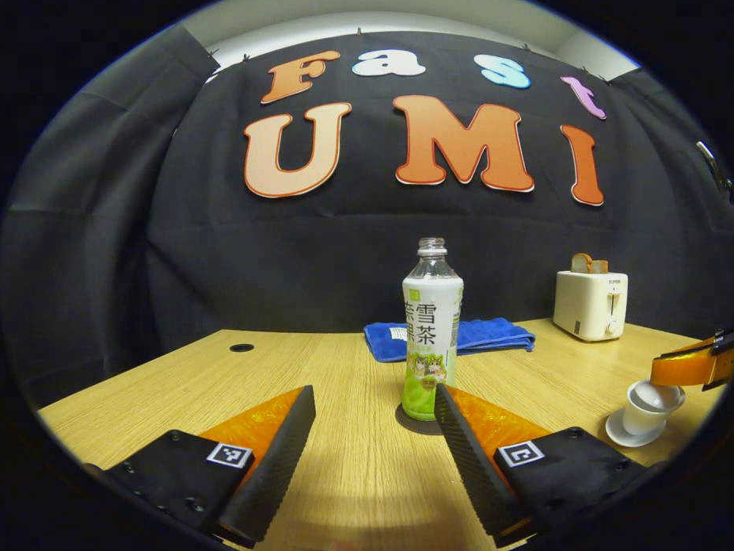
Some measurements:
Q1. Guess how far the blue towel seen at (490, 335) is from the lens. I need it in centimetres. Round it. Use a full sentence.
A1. Relative to the camera, the blue towel seen at (490, 335) sits at a depth of 43 cm.

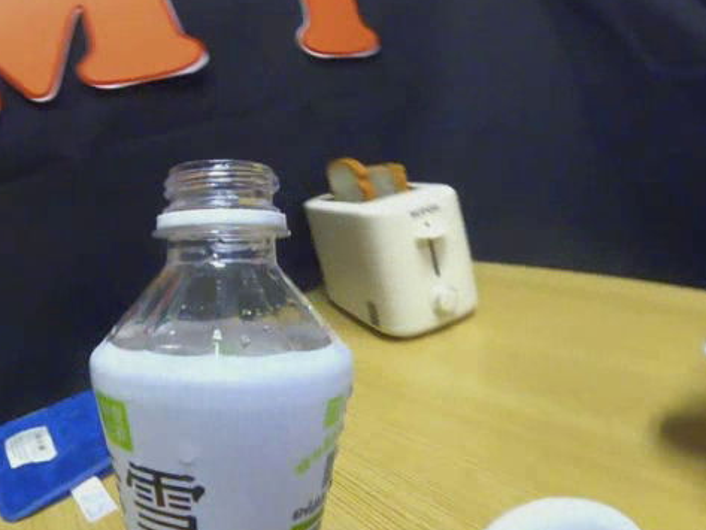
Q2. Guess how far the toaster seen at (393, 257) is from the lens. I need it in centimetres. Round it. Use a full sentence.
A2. Relative to the camera, the toaster seen at (393, 257) sits at a depth of 48 cm.

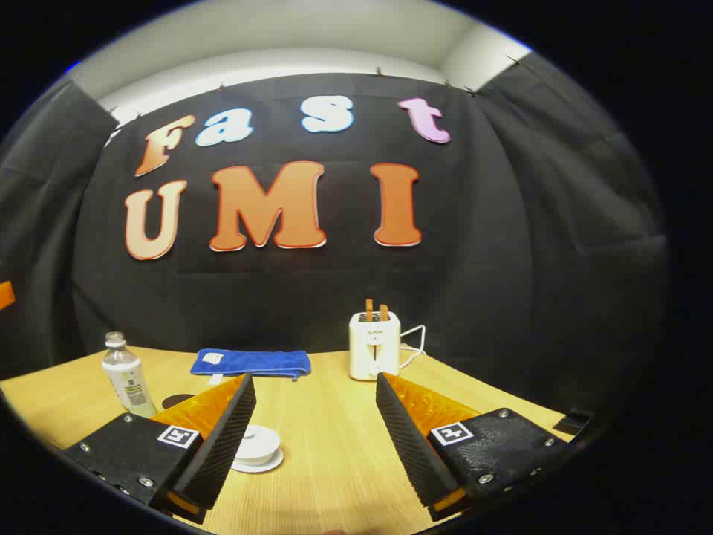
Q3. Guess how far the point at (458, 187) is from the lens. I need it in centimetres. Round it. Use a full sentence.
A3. Relative to the camera, the point at (458, 187) sits at a depth of 82 cm.

